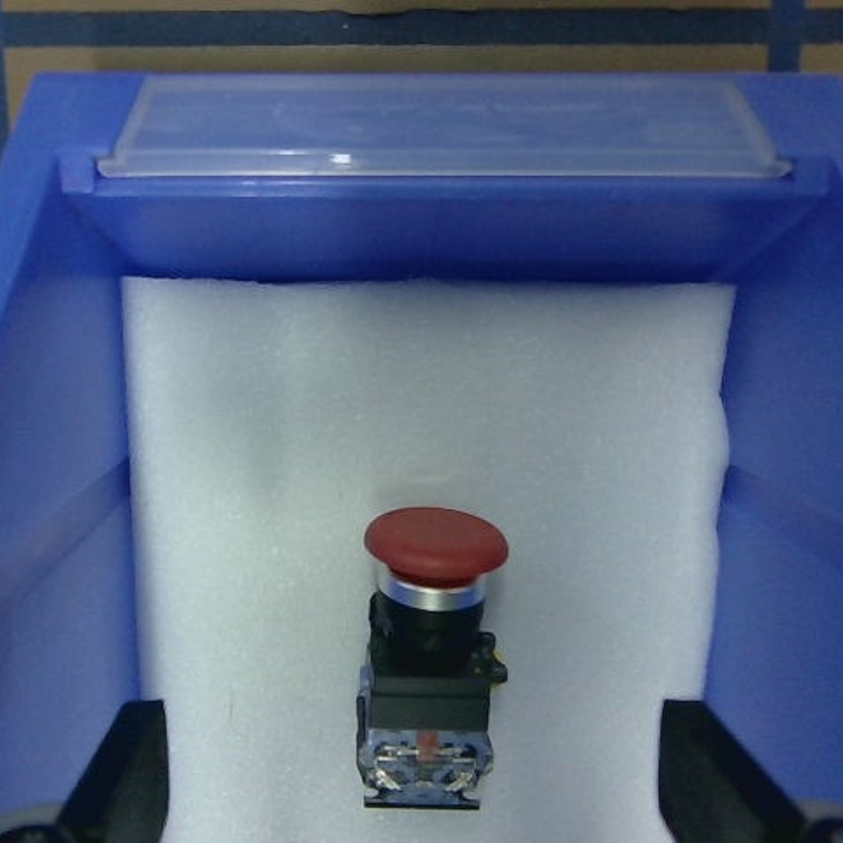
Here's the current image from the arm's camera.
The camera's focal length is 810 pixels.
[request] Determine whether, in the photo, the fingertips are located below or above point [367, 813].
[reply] Above
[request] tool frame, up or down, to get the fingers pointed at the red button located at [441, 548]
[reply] up
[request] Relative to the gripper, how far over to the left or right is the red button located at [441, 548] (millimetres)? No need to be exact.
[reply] right: 9
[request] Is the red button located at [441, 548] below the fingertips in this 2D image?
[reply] No
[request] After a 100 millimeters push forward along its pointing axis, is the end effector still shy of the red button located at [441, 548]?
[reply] No
